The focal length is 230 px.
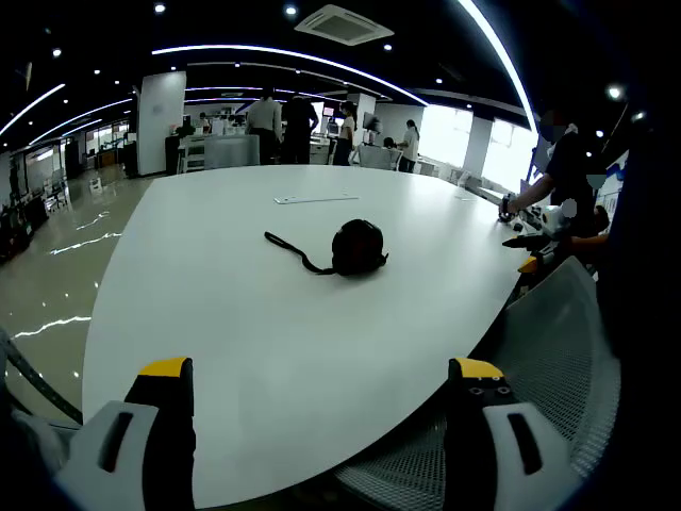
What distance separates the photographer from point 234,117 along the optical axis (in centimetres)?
490.7

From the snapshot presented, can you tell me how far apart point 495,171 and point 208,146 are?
606.1 centimetres

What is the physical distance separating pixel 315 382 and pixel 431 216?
74.9 cm

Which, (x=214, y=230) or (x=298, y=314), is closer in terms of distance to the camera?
(x=298, y=314)

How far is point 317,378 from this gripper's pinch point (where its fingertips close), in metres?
0.12

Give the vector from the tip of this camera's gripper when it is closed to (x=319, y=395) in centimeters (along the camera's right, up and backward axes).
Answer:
(-1.5, -8.0, -8.5)

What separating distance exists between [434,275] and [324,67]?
6.13m

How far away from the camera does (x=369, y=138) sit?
4.51 m

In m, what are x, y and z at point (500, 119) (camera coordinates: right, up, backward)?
(4.362, 3.629, -3.663)

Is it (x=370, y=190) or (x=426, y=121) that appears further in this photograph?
(x=426, y=121)

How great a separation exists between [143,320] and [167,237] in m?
0.24

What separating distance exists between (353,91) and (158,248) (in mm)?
7765

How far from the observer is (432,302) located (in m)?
0.35

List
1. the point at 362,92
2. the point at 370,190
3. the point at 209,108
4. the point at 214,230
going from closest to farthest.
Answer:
1. the point at 214,230
2. the point at 370,190
3. the point at 209,108
4. the point at 362,92

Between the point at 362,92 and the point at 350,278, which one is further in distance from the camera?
the point at 362,92

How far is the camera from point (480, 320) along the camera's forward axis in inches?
12.45

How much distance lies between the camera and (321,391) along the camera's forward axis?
205 millimetres

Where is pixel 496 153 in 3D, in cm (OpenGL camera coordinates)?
(422.5, 273.4, -411.1)

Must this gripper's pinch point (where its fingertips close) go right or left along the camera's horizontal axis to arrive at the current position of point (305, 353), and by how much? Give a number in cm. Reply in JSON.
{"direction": "left", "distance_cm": 3.3}

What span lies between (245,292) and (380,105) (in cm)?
849.5

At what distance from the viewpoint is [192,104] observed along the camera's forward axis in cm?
447.6

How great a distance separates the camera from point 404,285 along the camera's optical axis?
37.8cm

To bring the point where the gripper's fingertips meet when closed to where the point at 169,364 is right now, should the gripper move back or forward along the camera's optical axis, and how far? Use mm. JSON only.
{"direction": "back", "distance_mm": 34}

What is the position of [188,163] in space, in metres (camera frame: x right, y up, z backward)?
(-1.964, 1.339, -2.433)

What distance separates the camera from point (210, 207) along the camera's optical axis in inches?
21.92

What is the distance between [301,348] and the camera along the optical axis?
0.814 feet

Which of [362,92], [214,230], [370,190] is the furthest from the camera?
[362,92]
